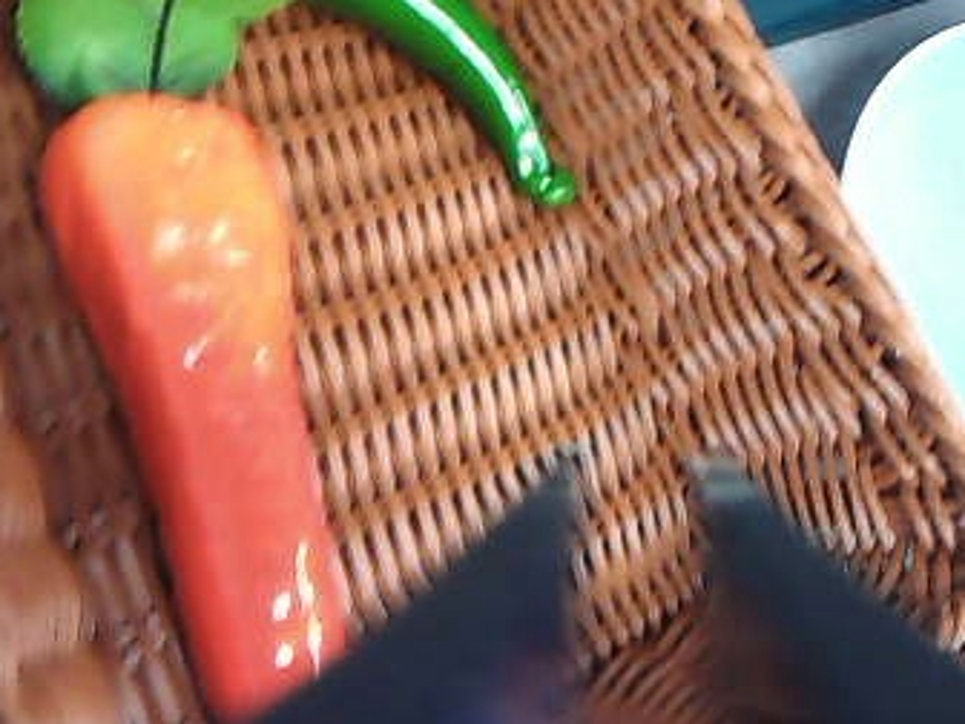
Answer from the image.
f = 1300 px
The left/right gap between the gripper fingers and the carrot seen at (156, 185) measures 89 millimeters to the left.
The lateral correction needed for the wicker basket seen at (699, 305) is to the right.
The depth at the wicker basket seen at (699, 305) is 305 millimeters.
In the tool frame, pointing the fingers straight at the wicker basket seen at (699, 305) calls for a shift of 13 millimeters to the right and 52 millimeters down.
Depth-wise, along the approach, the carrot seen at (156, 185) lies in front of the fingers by 113 millimeters.
